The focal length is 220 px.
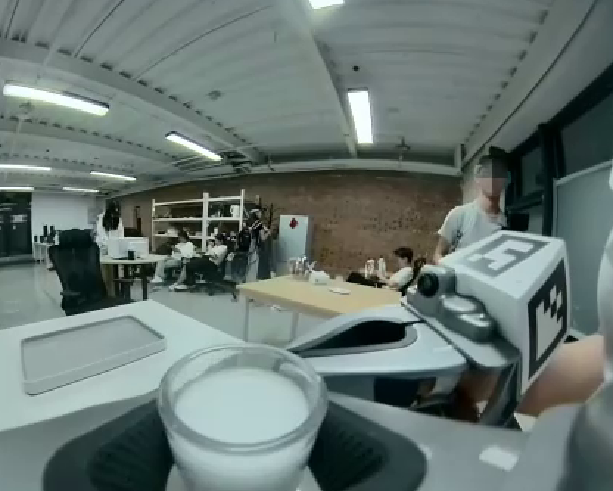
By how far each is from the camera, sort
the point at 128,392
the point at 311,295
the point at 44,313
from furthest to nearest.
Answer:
1. the point at 44,313
2. the point at 311,295
3. the point at 128,392

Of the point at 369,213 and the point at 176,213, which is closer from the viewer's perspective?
the point at 369,213

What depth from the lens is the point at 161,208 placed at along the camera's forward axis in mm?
3922

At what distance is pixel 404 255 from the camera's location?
7.316 ft

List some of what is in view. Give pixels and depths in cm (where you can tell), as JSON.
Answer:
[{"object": "white cup", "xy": [240, 441]}, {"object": "grey dish", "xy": [89, 351], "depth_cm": 25.7}]

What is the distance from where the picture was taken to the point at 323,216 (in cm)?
338.1

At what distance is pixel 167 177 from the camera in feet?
12.702

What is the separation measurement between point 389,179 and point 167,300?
10.898 ft

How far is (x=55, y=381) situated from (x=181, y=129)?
300.3 centimetres

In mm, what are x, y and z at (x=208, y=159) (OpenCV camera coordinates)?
(-1525, -1467, 3383)

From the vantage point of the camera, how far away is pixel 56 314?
1.312 metres

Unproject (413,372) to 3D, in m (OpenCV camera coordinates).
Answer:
(0.053, 0.056, 0.095)

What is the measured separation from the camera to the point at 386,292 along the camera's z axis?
4.437 feet

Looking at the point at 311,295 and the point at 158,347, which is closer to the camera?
the point at 158,347

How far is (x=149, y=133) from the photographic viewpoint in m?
2.396

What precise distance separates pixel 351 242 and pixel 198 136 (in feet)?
8.330

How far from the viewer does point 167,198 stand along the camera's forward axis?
4215mm

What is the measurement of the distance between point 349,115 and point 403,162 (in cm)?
107.7
